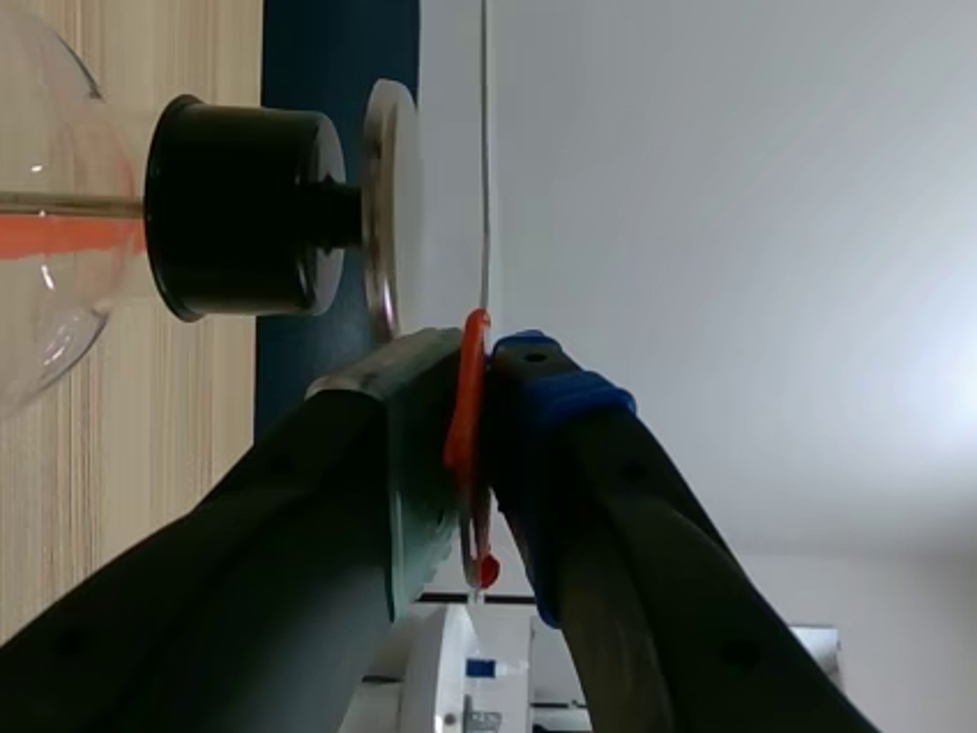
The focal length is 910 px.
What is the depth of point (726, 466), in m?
2.134
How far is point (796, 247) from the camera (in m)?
1.459
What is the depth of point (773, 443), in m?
2.022
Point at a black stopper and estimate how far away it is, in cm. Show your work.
Location: (254, 210)
Endpoints: (253, 109), (253, 314)
Apparent span = 314 - 109 = 205 px
Physical span ≈ 3.4 cm
Depth = focal length × physical span / apparent span = 910 × 3.4 / 205 = 15.1 cm
